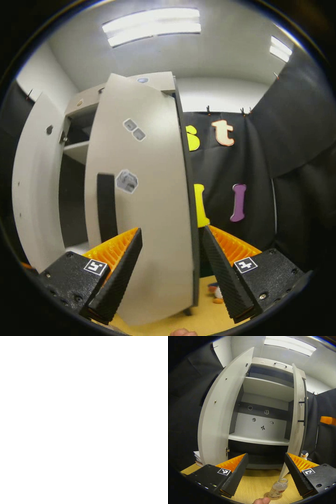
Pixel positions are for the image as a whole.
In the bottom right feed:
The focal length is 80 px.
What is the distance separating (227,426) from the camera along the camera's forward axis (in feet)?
1.150

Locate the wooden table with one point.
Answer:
(256, 485)

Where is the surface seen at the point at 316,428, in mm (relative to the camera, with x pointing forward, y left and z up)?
(914, -1058, -158)

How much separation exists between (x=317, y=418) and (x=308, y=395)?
19.23 inches

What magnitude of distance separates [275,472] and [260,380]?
0.821 metres

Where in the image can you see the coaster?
(277,498)

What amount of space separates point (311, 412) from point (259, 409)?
35.94 inches

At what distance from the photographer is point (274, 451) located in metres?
0.621

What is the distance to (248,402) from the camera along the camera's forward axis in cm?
65.9

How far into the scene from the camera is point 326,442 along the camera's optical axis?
63.8cm

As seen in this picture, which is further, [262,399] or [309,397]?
[309,397]

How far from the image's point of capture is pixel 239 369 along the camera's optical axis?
274 mm

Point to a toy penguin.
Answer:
(304, 455)

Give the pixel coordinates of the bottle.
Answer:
[278,488]

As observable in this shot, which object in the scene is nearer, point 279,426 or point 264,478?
point 264,478

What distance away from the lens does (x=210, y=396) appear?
15.4 cm

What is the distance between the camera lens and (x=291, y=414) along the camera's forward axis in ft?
1.911

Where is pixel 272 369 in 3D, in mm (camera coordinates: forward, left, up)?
(446, -127, 445)

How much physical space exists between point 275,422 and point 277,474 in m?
0.527

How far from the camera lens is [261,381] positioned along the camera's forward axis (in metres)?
0.445

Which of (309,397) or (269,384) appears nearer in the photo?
(269,384)
